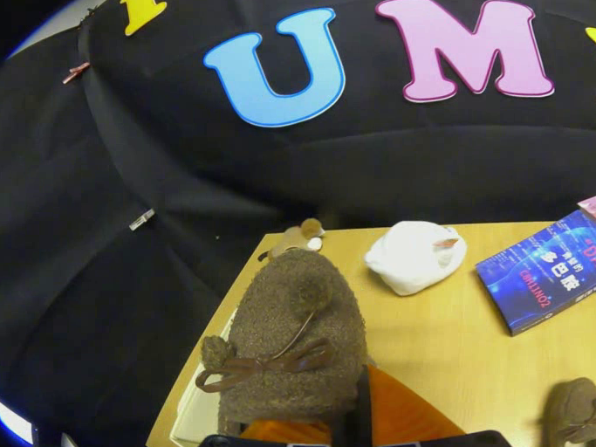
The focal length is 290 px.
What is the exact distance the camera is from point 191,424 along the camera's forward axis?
40.4cm

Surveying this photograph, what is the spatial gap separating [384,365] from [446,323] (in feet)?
0.460

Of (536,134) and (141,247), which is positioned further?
(141,247)

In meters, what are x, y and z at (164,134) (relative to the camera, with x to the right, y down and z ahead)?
(-0.440, -0.330, 0.815)

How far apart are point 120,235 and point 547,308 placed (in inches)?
45.37

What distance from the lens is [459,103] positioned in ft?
1.638

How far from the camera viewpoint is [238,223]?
990mm

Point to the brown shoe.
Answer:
[294, 338]

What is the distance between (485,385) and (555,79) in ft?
2.389

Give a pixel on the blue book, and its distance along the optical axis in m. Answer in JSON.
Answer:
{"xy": [552, 282], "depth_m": 0.323}

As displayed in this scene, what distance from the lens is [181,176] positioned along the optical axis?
912 mm

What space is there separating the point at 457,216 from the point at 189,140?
0.812 metres

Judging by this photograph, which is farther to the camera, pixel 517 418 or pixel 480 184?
pixel 480 184

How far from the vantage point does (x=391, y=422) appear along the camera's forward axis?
0.243ft

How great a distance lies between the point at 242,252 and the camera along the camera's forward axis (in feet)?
3.498

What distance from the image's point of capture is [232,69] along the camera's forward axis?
0.610 m

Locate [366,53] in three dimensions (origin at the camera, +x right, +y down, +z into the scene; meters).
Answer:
(0.119, -0.422, 0.500)

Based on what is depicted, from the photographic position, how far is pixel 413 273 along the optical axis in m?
0.460

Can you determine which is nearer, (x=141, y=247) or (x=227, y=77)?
(x=227, y=77)
